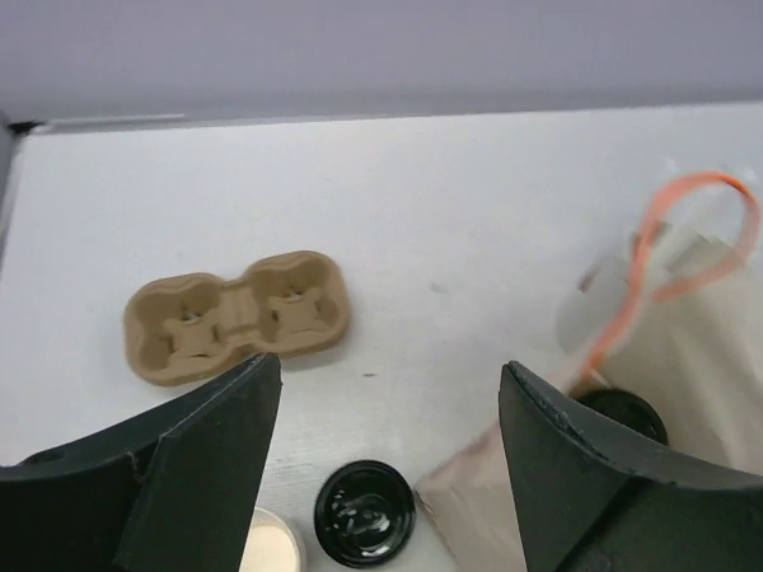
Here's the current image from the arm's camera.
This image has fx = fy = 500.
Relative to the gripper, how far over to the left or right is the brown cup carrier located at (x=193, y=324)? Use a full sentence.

Centering the tool tip on the brown cup carrier calls for a sideways translation of 8.5 inches to the left.

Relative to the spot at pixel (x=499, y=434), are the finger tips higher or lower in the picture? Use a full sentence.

The finger tips are higher in the picture.

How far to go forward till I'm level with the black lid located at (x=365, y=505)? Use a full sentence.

Along the gripper's pointing direction, the black lid located at (x=365, y=505) lies ahead of the fingertips by 2.6 inches.

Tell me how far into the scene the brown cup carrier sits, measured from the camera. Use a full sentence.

The camera sees the brown cup carrier at a depth of 20.3 inches.

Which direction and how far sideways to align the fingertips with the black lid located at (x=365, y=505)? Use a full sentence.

Measured sideways from the fingers, the position of the black lid located at (x=365, y=505) is 1.2 inches to the left.

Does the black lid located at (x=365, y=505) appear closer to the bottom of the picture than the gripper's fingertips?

Yes.

